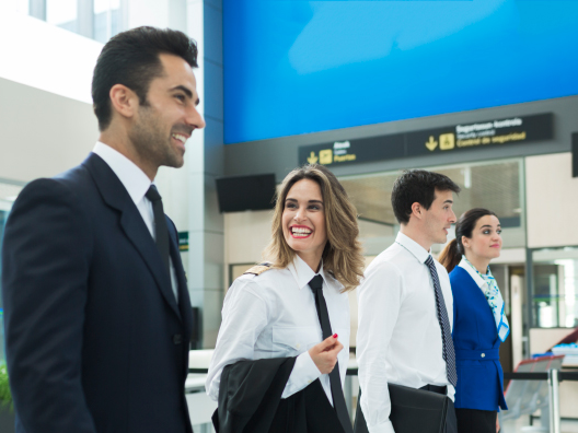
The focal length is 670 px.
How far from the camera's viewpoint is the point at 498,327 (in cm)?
328

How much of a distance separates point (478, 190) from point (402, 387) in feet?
27.3

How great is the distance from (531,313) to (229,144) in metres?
5.89

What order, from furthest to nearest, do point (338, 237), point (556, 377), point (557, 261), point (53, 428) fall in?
point (557, 261)
point (556, 377)
point (338, 237)
point (53, 428)

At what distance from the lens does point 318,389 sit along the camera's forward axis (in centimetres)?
204

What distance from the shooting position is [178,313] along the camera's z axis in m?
1.37

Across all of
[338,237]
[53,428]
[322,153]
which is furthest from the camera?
[322,153]

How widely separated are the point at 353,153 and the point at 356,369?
5.95 metres

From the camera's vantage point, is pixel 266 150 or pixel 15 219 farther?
pixel 266 150

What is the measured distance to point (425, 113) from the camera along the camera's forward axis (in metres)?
10.0

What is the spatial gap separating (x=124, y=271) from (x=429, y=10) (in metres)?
9.80

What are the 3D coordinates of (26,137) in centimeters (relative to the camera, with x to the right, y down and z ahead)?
(-310, -94, 805)

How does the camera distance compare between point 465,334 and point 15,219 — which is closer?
point 15,219

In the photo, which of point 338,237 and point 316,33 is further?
point 316,33

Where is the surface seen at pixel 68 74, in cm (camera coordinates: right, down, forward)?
(-288, -185, 887)

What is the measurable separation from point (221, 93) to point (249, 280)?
10.3 meters

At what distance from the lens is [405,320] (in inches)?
112

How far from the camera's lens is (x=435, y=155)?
9765 mm

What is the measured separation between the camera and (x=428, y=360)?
9.25 feet

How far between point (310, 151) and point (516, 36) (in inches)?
139

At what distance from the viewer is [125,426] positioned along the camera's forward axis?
4.15 ft

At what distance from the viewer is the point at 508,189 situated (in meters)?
10.3

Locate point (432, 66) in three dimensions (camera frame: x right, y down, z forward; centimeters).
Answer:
(216, -226, 1005)
